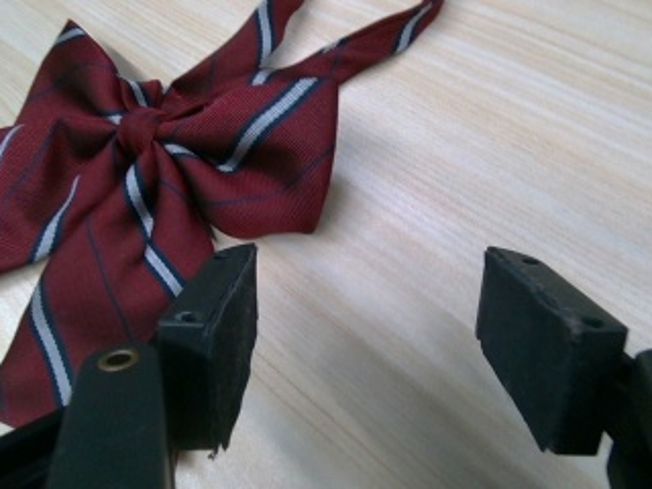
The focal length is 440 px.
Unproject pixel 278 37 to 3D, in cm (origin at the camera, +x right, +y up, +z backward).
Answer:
(-1.8, 7.7, -16.4)

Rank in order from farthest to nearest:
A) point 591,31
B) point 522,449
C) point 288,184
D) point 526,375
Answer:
point 591,31 > point 288,184 > point 522,449 > point 526,375

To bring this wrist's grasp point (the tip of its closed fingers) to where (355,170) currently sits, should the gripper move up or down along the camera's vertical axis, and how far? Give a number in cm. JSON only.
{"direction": "up", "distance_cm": 3.1}

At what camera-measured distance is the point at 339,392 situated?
0.392ft

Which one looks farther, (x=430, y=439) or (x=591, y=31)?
(x=591, y=31)

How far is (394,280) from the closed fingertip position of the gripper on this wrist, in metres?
0.02

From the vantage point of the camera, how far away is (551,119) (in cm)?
14.1

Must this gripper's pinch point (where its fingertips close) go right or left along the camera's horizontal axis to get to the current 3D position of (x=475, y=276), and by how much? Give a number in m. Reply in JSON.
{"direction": "right", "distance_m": 0.034}

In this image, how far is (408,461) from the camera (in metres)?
0.11

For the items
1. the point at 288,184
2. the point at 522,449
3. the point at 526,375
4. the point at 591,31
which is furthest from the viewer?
the point at 591,31

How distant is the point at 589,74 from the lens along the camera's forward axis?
146 millimetres

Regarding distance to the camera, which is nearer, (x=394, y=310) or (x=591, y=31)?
(x=394, y=310)

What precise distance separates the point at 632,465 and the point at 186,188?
0.13 m

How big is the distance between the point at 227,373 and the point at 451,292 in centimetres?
7.3

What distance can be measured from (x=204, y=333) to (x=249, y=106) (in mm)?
83

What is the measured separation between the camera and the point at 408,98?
152 mm

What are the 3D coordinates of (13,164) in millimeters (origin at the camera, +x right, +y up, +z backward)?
(-108, 28, -151)

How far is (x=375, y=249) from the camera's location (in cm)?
13.3

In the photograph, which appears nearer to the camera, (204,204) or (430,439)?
(430,439)

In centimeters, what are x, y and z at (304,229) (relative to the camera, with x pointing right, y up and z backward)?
(-0.6, 0.5, -13.1)

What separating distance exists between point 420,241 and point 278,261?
1.71 inches

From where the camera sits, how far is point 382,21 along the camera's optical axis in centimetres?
15.4

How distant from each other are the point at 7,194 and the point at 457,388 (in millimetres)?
156

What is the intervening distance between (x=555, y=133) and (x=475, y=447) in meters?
0.10

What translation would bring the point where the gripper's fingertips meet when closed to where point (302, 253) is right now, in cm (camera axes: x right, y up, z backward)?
(-1.6, 0.4, -2.3)

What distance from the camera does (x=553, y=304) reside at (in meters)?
0.07

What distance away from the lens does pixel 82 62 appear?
6.33 inches
